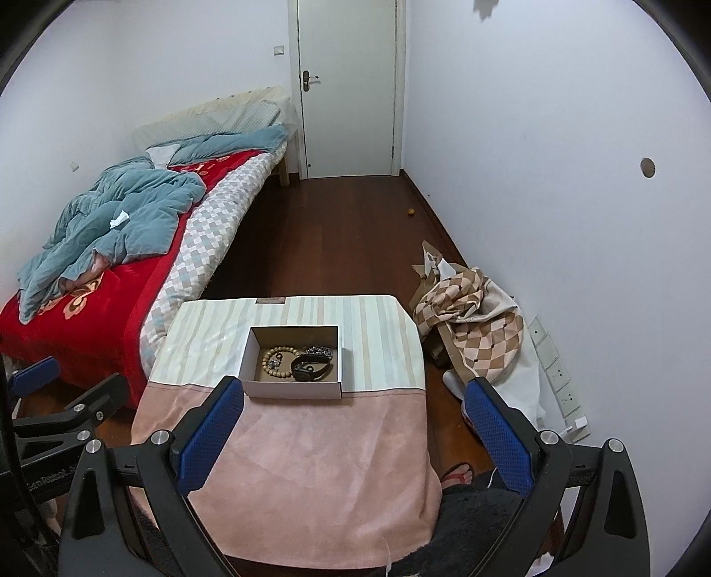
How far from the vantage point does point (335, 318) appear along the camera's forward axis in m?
0.601

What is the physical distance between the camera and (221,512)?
30.6 centimetres

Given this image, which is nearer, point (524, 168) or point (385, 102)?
point (524, 168)

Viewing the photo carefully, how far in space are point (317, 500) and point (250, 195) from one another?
1273 mm

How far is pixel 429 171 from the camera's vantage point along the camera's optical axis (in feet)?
5.444

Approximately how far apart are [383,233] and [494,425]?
164.9 centimetres

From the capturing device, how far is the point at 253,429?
421 mm

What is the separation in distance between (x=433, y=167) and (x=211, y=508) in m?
1.916

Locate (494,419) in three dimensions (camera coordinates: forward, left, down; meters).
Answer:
(0.083, -0.051, 0.043)

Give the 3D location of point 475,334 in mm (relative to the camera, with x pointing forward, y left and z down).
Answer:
(866, -412, 113)

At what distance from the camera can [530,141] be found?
641 millimetres

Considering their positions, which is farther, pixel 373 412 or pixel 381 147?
pixel 381 147

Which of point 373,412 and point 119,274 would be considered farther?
point 119,274

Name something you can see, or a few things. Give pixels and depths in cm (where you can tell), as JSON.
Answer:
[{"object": "bed", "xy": [92, 281]}, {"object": "cloth-covered table", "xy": [311, 466], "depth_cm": 38.1}, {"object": "closed door", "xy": [349, 89], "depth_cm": 173.8}, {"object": "black watch", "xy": [312, 369], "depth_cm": 50.8}, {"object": "beige bead bracelet", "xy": [278, 356]}, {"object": "small open cardboard box", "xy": [293, 391], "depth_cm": 44.2}]

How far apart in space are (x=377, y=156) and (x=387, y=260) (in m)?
1.326

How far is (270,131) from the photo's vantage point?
1644 millimetres

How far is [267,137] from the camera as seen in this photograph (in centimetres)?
159.8

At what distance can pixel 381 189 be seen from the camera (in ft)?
7.012
